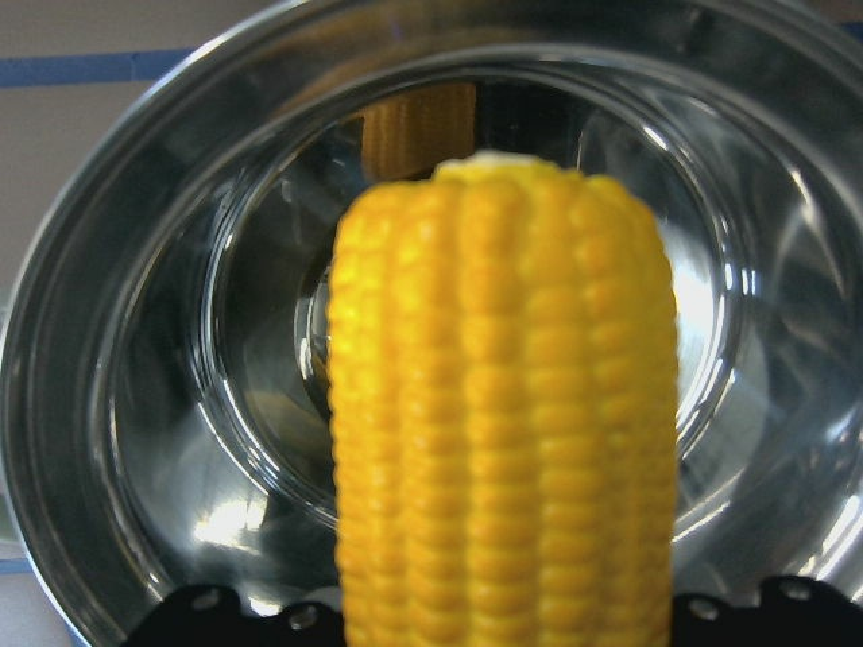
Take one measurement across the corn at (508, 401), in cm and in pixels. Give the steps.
Actual size ≈ 5.3 cm
Edges: (331, 401), (676, 401)
Size in pixels = 676 - 331 = 345 px
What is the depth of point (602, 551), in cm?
8.8
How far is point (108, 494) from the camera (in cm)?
16.3
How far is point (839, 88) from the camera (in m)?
0.129
